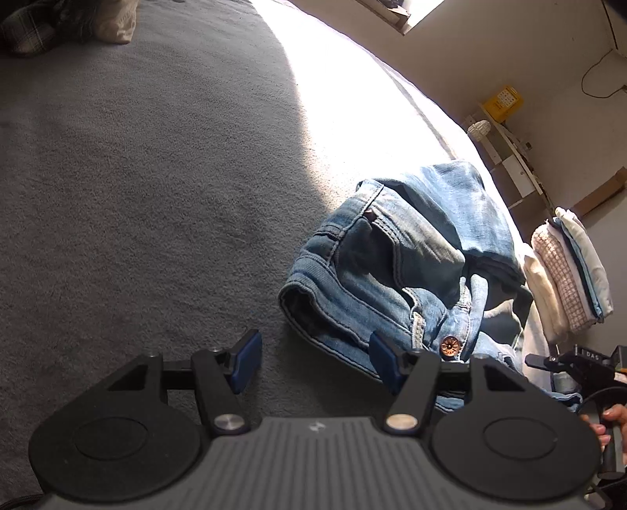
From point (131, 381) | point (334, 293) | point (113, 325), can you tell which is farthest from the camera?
point (334, 293)

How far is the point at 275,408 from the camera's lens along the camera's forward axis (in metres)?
0.145

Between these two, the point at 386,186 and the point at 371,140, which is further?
the point at 371,140

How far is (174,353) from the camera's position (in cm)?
12.7

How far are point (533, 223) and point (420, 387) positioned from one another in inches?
74.52

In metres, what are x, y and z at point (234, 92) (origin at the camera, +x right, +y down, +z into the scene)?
(-0.080, -0.173, 0.243)

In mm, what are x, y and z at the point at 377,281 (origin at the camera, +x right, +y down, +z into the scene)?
(46, 9, 217)

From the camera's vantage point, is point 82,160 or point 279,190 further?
point 279,190

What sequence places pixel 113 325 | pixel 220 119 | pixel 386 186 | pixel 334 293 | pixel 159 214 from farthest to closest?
pixel 386 186
pixel 220 119
pixel 334 293
pixel 159 214
pixel 113 325

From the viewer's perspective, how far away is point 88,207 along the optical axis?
0.406ft

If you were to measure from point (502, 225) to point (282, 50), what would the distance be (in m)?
0.419

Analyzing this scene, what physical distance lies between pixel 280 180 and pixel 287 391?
0.155 metres

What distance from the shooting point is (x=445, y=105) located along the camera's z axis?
152.7 centimetres

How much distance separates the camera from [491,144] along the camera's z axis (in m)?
1.435

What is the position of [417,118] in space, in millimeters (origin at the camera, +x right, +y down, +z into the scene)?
(241, -359, 604)

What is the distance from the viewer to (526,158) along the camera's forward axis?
57.27 inches

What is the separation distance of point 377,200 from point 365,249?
0.053 m

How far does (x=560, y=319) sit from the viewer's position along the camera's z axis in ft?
1.727

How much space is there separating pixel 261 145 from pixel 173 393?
0.648 feet

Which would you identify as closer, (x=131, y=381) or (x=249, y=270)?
(x=131, y=381)

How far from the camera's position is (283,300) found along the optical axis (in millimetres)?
164

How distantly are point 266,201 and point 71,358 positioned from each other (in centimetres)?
16.1

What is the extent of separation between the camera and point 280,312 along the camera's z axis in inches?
6.84
